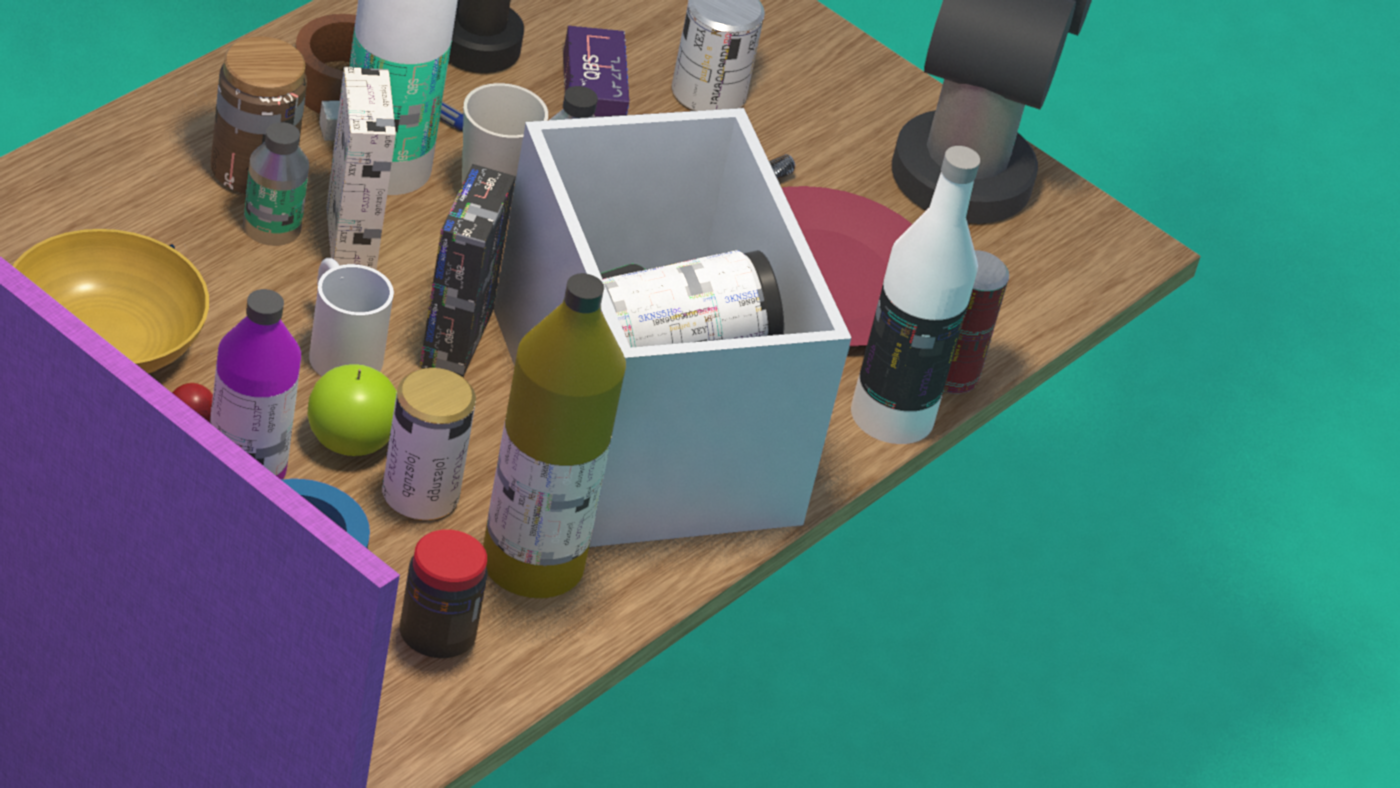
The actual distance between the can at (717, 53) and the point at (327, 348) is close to 0.55 m.
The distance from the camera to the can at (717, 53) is 3.60 m.
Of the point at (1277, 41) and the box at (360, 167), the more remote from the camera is the point at (1277, 41).
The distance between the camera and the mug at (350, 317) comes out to 3.24 m.
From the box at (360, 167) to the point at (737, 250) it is 0.34 m.
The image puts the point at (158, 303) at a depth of 3.31 m.
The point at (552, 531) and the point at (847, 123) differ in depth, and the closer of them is the point at (552, 531).
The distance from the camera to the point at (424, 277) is 3.42 m.
